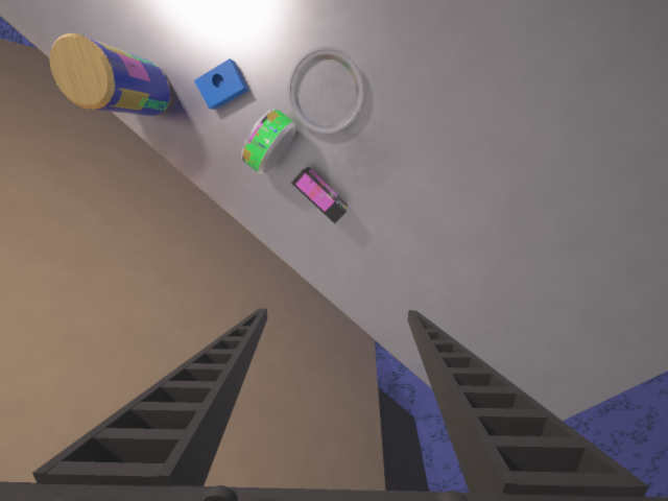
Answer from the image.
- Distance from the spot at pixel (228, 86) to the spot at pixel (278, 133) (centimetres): 11.9
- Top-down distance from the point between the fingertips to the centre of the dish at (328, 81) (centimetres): 13.1
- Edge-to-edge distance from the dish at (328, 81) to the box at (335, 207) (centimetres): 5.1
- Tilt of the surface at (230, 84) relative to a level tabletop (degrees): 0
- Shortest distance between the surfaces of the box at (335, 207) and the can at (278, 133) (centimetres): 3.8
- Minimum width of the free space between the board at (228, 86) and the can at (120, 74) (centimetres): 4.6
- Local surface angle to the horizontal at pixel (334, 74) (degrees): 0
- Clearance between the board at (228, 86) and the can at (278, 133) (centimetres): 5.4
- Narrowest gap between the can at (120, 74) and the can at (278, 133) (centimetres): 14.4
